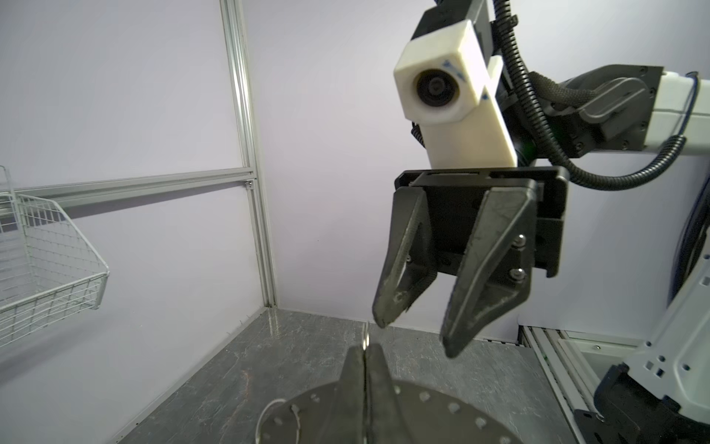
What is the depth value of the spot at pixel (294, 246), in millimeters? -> 759mm
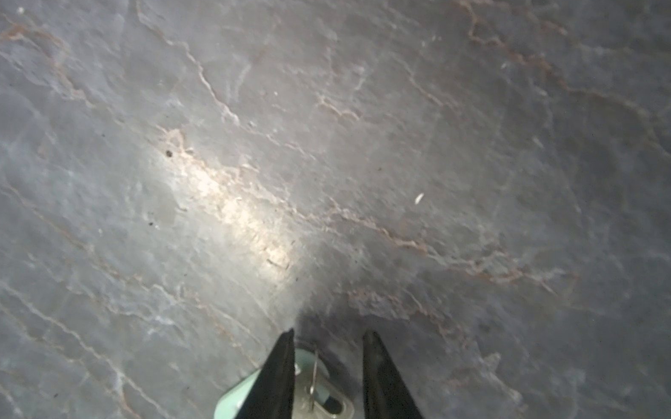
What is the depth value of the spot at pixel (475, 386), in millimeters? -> 101mm
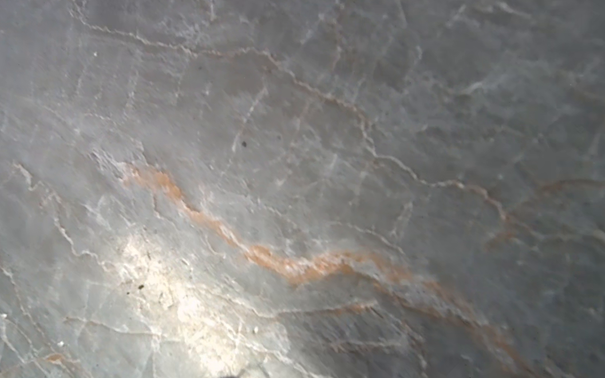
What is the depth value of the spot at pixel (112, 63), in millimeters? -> 140mm
